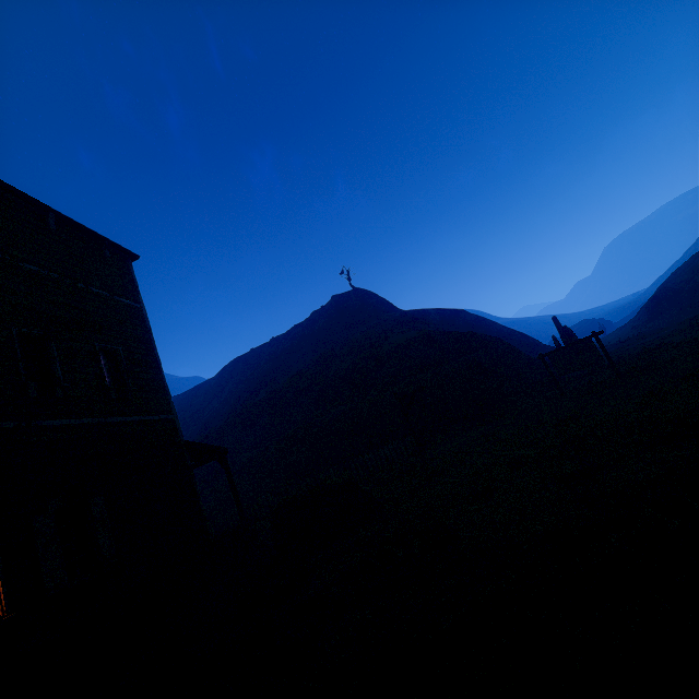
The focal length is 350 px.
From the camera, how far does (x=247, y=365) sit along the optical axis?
5519 centimetres

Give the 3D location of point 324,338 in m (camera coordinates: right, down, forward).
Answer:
(-3.14, -1.47, 44.72)

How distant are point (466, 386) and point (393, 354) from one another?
6.73m

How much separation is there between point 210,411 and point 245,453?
26.2 m

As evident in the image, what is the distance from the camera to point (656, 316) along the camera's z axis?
1487 inches

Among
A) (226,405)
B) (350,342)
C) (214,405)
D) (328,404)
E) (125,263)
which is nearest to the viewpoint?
(125,263)

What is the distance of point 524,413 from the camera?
1630cm

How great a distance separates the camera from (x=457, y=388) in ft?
65.0

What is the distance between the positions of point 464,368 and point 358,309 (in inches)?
1064

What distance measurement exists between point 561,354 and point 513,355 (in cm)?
678

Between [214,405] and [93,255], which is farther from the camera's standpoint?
[214,405]

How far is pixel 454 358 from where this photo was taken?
78.4 feet

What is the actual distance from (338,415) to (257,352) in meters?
37.8

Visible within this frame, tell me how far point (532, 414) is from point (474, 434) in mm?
2756

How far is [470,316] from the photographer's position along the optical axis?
4416cm

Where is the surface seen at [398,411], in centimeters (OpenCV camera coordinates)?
(271, 345, 1952)

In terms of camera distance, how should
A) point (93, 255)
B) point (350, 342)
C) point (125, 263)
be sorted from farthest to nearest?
point (350, 342), point (125, 263), point (93, 255)

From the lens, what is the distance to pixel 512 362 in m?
22.8

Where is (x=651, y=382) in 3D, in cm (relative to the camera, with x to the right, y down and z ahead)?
(1017, 112, 1177)

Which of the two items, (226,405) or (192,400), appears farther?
(192,400)

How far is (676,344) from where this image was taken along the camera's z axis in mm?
17281

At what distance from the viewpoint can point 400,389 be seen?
68.4 feet

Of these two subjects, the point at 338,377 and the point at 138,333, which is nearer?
the point at 138,333
